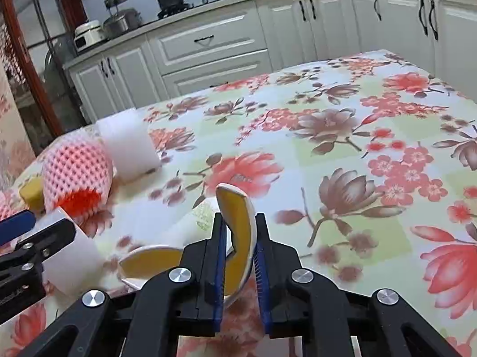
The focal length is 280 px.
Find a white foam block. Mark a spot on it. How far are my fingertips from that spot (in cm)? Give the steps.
Where the fingertips would meet: pixel (237, 231), depth ≈ 12.9 cm
White foam block: pixel (124, 133), depth ≈ 28.0 cm
Forward = object depth - fingertip depth = 28.0 - 12.9 = 15.1 cm
Right of the fingertips ≈ -11.9 cm
Down from the fingertips ≈ -6.1 cm
Distance = √(forward² + right² + down²) = √(15.1² + (-11.9)² + (-6.1)²) = 20.2 cm
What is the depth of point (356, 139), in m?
0.254
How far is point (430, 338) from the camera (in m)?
0.044
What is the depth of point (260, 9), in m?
1.477
